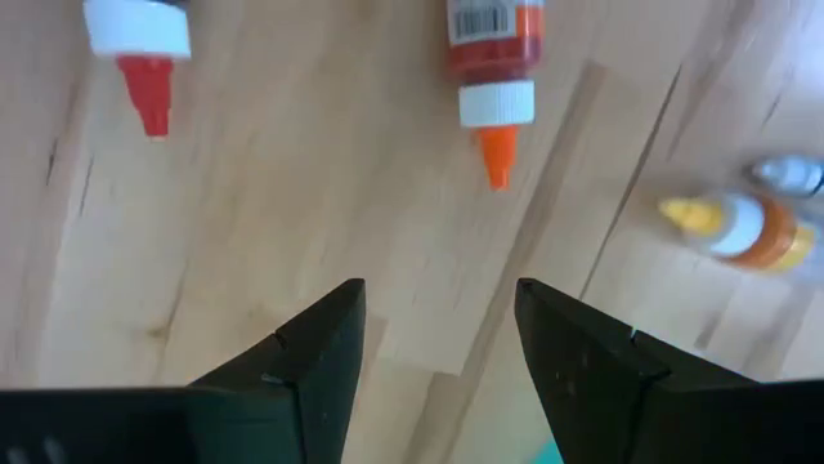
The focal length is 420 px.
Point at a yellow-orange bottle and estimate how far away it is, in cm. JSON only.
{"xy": [739, 226], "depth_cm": 17.7}
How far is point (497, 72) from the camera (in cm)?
14.4
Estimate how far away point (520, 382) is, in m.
0.213
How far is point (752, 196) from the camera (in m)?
0.186
